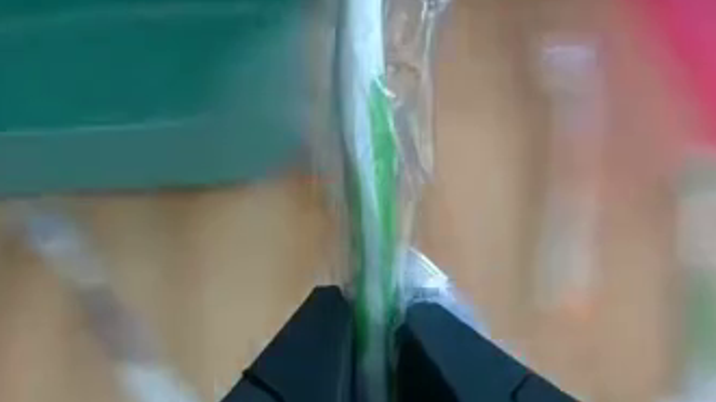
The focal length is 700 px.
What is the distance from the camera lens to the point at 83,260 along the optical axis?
0.370 metres

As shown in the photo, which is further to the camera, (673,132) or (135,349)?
(673,132)

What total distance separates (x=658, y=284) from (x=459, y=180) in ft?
0.369

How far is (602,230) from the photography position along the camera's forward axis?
0.372 meters

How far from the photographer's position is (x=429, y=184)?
0.392 metres

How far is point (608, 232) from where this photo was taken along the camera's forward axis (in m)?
0.371

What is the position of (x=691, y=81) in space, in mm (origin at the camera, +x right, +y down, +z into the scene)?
(183, -66, 397)

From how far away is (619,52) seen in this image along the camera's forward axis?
0.441m

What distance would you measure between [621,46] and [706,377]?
0.212 m

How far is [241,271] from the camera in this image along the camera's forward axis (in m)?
0.365

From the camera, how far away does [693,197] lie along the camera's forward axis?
38.1 centimetres

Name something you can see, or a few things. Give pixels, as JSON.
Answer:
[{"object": "green-accented wrapped toothbrush", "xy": [381, 145]}]

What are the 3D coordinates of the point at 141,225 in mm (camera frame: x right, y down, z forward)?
(-120, 14, 382)

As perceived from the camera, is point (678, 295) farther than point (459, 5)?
No

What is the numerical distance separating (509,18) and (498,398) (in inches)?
16.65

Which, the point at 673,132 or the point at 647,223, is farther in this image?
the point at 673,132

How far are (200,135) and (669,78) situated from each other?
0.277 m

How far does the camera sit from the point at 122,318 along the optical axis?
1.152 ft
